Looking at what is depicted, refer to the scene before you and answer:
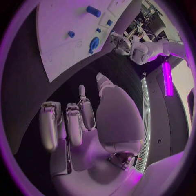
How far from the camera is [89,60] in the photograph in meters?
0.371

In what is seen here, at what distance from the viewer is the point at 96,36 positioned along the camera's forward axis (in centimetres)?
20.4

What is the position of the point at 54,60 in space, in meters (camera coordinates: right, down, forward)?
(-0.130, -0.091, 0.122)

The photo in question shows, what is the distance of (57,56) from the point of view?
0.126 meters

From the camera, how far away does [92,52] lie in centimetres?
26.1

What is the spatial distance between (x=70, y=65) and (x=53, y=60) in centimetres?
9.8

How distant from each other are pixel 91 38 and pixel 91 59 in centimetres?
20.3

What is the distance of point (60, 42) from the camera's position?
0.098 meters

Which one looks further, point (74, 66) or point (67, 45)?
point (74, 66)

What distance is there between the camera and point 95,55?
388 mm

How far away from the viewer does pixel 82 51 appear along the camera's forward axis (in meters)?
0.218

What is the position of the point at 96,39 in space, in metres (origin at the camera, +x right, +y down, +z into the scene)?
(-0.003, -0.224, 0.203)

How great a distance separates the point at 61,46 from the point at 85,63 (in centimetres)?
24.8

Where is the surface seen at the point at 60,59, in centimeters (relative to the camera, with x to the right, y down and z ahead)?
(-12.1, -10.3, 14.4)

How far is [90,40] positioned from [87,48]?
0.128 ft

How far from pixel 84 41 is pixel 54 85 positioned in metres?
0.200

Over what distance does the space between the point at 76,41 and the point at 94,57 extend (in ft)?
0.948

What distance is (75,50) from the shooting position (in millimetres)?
176

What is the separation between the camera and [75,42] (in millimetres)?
144
